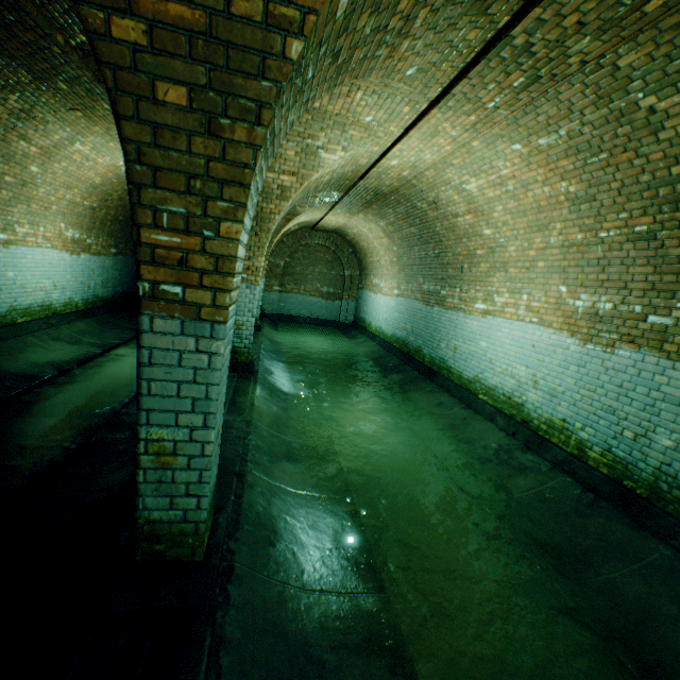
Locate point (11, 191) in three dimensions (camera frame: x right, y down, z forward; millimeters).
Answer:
(-6389, -2880, 6605)

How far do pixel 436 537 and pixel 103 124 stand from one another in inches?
330

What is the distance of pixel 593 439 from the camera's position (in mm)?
4480

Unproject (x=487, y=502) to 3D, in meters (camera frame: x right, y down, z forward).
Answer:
(1.88, 2.07, 4.34)

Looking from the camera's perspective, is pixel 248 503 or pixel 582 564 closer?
pixel 248 503

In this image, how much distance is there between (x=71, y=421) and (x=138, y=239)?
15.7ft

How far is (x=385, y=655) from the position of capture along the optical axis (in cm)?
235

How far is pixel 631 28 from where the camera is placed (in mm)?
2514

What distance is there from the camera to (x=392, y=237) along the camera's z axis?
1092 centimetres

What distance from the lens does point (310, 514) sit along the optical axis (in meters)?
3.56

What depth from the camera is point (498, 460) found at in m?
5.25

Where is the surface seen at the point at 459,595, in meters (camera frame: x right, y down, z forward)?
(1.08, 2.30, 3.06)

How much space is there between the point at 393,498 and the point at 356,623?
1888 mm

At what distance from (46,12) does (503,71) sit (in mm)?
4610

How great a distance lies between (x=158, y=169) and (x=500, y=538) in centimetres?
470

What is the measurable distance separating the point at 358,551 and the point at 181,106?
3.62 metres

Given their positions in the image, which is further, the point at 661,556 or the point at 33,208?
the point at 33,208

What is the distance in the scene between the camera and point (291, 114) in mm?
2131

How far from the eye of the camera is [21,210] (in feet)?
23.1

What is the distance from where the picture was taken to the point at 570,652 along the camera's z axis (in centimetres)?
269

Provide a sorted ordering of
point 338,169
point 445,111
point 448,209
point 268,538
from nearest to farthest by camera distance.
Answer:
point 268,538 < point 445,111 < point 338,169 < point 448,209

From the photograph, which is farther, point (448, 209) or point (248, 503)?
point (448, 209)

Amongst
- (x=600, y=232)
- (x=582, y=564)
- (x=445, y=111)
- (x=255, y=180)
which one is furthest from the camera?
(x=600, y=232)
